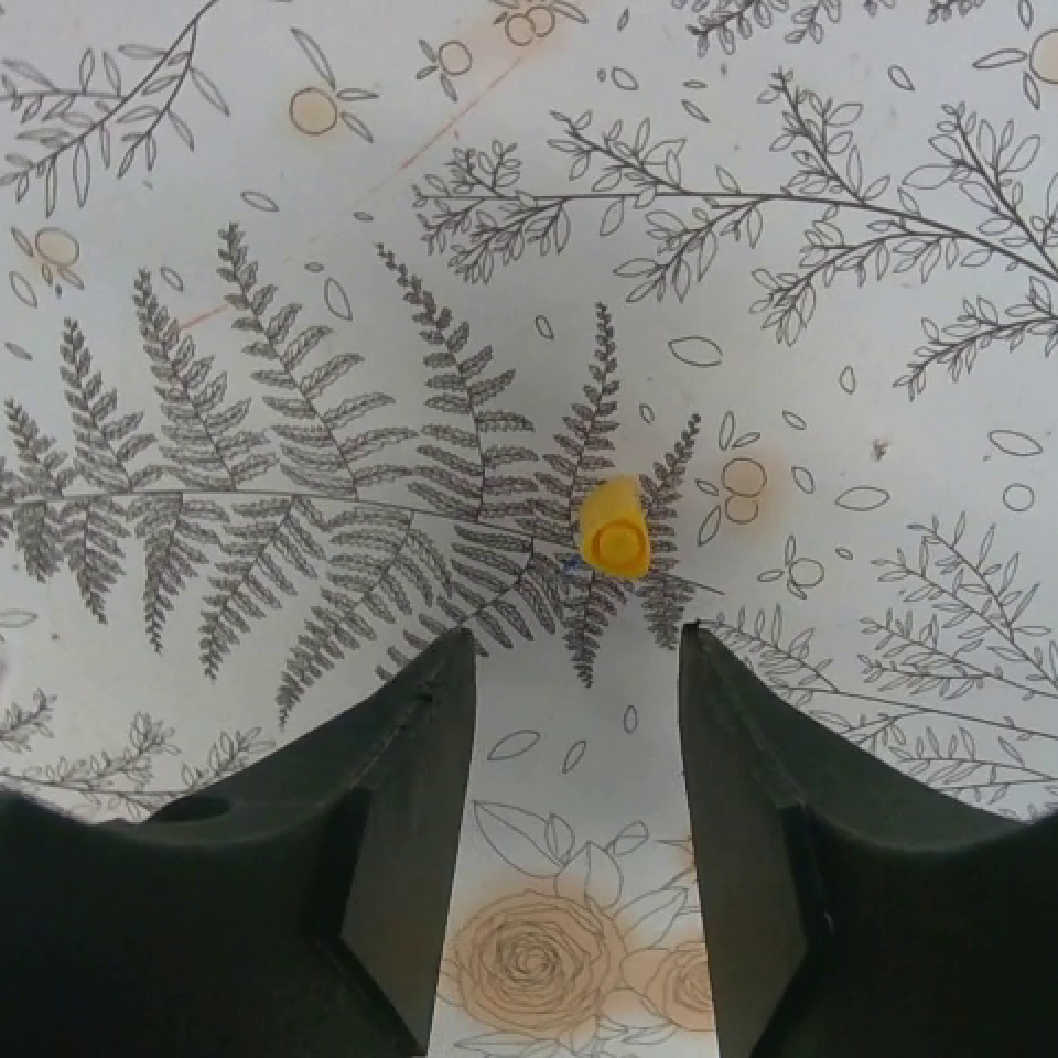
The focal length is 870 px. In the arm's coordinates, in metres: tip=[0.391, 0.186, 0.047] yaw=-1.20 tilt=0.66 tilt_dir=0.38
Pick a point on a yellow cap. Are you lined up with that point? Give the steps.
Yellow cap: pixel (616, 545)
Spot straight below the gripper: (580, 598)
Offset right in the image ~ 0.007 m
Offset up in the image ~ 0.019 m
Image right, in the arm's axes = (cos(yaw), sin(yaw)) = (cos(-1.20), sin(-1.20)) = (0.362, -0.932)
Image up, in the arm's axes = (-sin(yaw), cos(yaw)) = (0.932, 0.362)
Move = offset right * image right + offset up * image up = 0.007 * (0.362, -0.932) + 0.019 * (0.932, 0.362) = (0.020, 0.000) m
Goal = tip + move = (0.391, 0.186) + (0.020, 0.000) = (0.411, 0.186) m
Distance to move = sqrt(0.020**2 + 0.000**2) = 0.02000 m
Lined up (within 0.02 m)? 0.02000 >= 0.02, so no
